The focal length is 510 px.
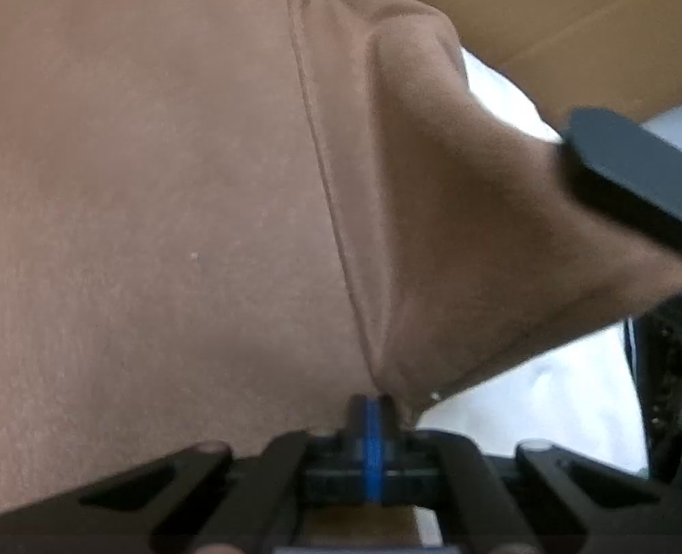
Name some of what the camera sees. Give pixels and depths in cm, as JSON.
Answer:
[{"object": "brown T-shirt", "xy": [65, 185], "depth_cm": 11.7}]

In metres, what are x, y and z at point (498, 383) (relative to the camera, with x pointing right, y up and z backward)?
(0.069, -0.047, -0.210)

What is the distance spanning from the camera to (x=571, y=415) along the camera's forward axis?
0.242 meters

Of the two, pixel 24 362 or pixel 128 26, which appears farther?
pixel 128 26

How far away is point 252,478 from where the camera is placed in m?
0.080

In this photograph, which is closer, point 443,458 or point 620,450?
point 443,458

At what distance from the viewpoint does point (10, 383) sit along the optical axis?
0.306 ft

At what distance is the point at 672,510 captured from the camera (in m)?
0.059

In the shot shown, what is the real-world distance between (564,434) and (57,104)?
262mm

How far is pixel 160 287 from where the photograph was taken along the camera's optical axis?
0.125 metres

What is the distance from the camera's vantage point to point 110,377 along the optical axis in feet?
0.358

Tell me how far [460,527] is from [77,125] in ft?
0.443

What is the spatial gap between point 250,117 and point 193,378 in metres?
0.092

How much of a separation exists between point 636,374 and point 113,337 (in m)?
0.304

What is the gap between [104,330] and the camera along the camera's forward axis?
112 millimetres

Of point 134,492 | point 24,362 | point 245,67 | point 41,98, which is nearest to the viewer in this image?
point 134,492

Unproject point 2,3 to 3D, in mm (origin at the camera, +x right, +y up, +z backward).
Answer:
(-109, 87, -115)

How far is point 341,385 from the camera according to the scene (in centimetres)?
14.9
